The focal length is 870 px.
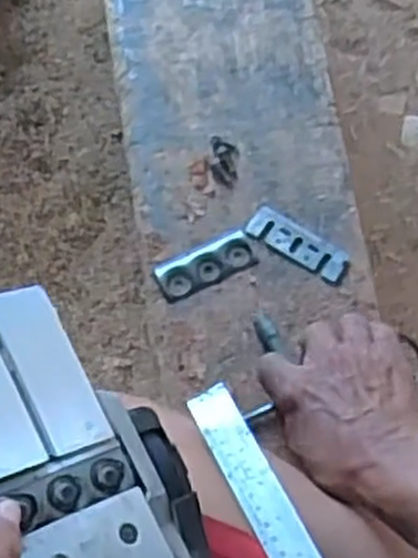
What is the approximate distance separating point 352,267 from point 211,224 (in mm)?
115

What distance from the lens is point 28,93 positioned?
1292 millimetres

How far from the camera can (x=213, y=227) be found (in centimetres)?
70.2

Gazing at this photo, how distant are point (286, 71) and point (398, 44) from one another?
0.787 meters

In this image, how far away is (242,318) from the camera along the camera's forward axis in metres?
0.675

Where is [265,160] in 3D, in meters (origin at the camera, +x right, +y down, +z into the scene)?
(0.045, -0.094, 0.723)

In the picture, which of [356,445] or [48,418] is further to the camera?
[356,445]

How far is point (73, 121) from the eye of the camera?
1.267 meters

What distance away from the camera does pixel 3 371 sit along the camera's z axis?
424mm

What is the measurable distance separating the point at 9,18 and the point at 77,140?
0.267m

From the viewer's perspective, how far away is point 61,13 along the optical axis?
139.7 cm

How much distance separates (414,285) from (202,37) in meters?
0.708

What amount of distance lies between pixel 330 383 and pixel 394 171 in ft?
3.010

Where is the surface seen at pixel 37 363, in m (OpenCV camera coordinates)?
(-0.087, 0.043, 0.435)

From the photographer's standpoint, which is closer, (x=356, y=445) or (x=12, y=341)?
(x=12, y=341)

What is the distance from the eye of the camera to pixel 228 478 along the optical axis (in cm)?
52.5

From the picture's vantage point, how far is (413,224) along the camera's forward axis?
1392 millimetres

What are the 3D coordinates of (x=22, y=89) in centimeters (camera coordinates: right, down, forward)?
(-27.5, -27.6, 130.4)

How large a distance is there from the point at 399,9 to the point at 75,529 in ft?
4.221

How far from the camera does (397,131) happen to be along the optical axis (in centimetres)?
144.8
